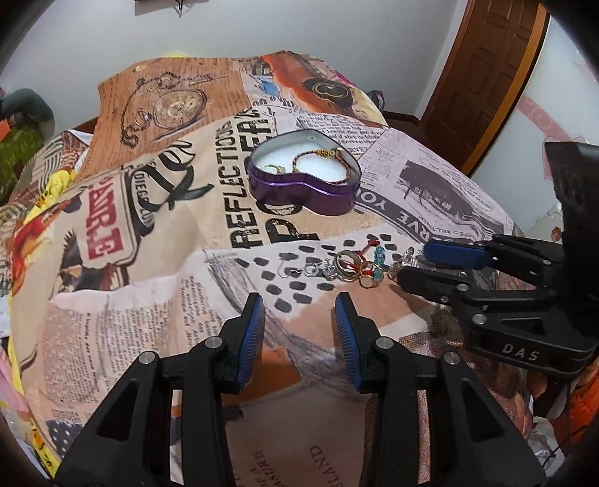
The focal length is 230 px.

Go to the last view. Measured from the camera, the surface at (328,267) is 16.3 centimetres away.
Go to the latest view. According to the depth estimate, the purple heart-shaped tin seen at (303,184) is 18.8 centimetres from the camera.
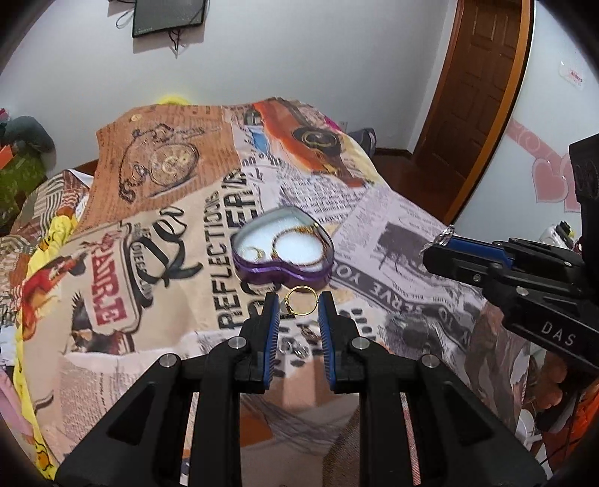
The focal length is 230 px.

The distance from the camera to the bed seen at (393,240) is 28.8 centimetres.
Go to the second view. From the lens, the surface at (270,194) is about 31.7 centimetres away.
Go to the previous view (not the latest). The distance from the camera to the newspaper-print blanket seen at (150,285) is 14.2 centimetres.
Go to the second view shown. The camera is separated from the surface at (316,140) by 64.8 centimetres.
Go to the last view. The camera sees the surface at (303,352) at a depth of 17.3 centimetres.
